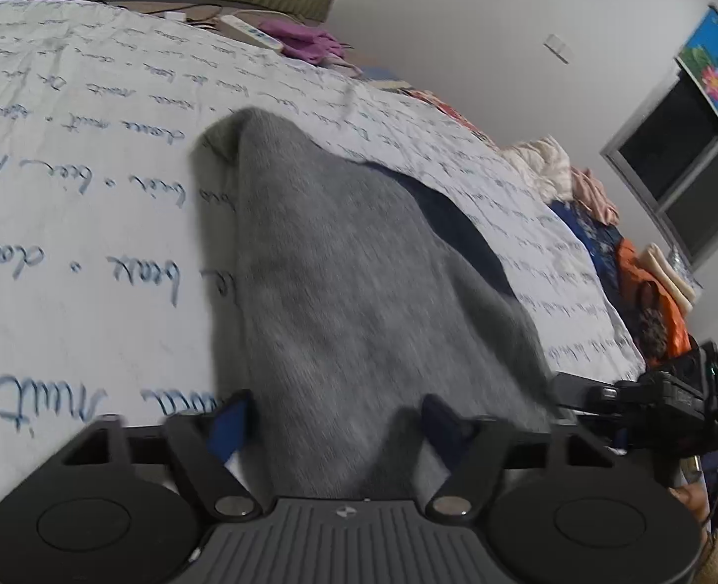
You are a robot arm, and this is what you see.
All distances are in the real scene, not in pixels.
The distance separating the spot at pixel x=276, y=192 and the spot at pixel x=74, y=272 is roughly 10.3 cm.
Between the spot at pixel x=276, y=192 and the spot at pixel x=74, y=272, the one that comes first in depth is the spot at pixel x=74, y=272.
The segment joining the spot at pixel x=329, y=391 and the spot at pixel x=583, y=320 has a length of 49.8 cm.
In this image, the depth of the spot at pixel x=399, y=194 is roughly 23.5 cm.
The estimated depth of the spot at pixel x=374, y=424 from the camera is 13.0 cm.
Along the camera's viewing axis, the spot at pixel x=356, y=452 is 12.0 cm out.
The camera sees the spot at pixel x=583, y=320 at a depth of 48.5 cm.
The spot at pixel x=329, y=391 lies at roughly 13.0 cm from the camera.
